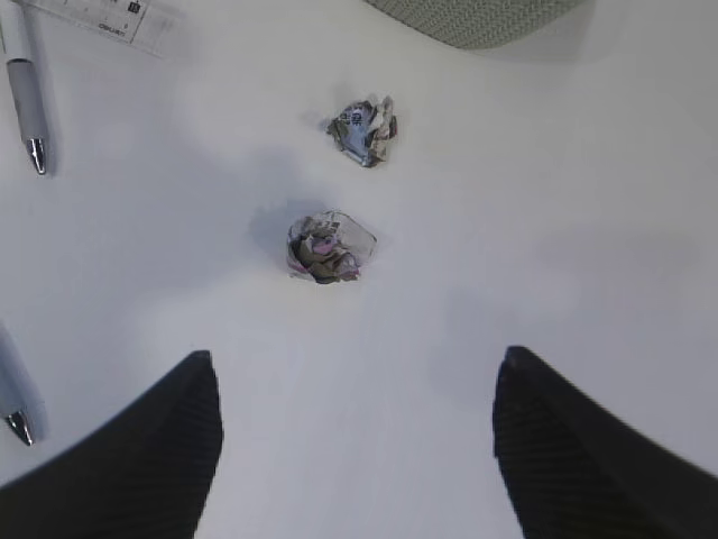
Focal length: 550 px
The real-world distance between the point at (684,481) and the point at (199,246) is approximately 25 cm.
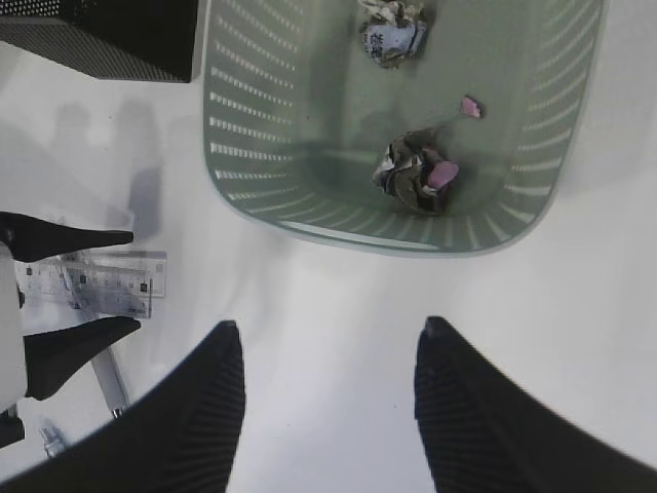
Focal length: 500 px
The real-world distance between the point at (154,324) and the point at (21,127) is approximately 17 cm.
